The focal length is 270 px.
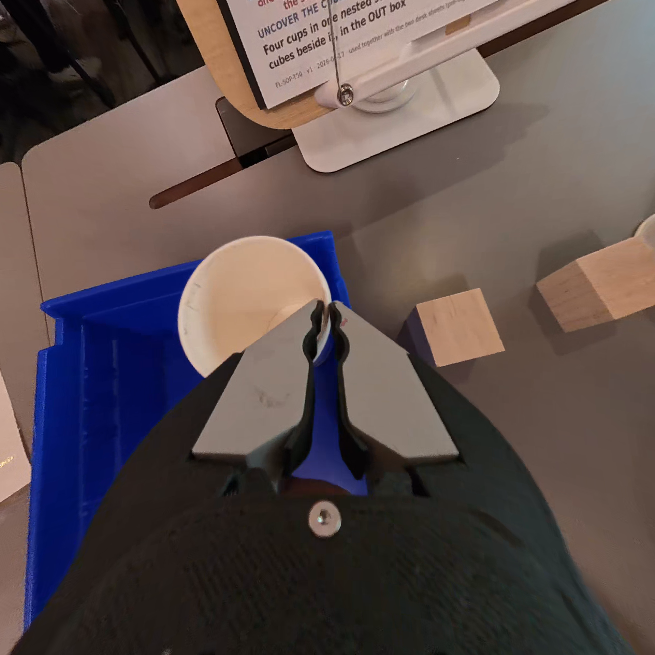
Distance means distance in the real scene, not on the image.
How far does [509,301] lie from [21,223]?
57.2 cm

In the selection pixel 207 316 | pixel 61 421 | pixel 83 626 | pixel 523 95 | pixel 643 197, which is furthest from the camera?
pixel 523 95

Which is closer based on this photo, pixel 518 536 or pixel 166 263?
pixel 518 536

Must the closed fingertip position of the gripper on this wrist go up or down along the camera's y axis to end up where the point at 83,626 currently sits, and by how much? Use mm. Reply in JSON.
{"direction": "down", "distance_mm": 56}

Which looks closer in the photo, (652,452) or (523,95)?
(652,452)

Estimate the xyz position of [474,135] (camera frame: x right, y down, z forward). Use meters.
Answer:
(0.158, -0.207, 0.296)

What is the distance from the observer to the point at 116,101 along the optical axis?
4.573 feet

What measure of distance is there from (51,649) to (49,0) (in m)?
3.037

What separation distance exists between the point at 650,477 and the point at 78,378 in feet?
1.458

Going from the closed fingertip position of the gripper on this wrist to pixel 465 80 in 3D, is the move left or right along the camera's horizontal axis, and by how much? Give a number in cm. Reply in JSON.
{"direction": "right", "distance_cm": 15.4}

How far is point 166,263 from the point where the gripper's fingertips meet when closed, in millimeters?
246

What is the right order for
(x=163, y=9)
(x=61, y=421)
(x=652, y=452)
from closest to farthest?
(x=61, y=421) < (x=652, y=452) < (x=163, y=9)

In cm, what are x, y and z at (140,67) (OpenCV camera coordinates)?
(-97.4, -135.5, 143.1)

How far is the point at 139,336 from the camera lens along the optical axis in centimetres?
26.0

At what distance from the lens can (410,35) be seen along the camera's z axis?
182 millimetres

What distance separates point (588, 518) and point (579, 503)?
0.038 ft

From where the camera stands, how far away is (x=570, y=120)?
285mm

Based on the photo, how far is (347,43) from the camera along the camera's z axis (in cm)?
17.7

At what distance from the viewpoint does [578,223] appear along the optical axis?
0.263 meters

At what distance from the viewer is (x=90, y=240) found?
12.92 inches

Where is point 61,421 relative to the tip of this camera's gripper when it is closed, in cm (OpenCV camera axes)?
(-18.0, 7.8, 3.3)

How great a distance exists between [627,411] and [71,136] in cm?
68.6

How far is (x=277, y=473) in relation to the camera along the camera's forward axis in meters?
0.073

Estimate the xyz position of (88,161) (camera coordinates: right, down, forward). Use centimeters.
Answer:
(-30.8, -21.4, 35.4)

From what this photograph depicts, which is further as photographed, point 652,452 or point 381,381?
point 652,452

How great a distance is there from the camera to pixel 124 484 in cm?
5.8
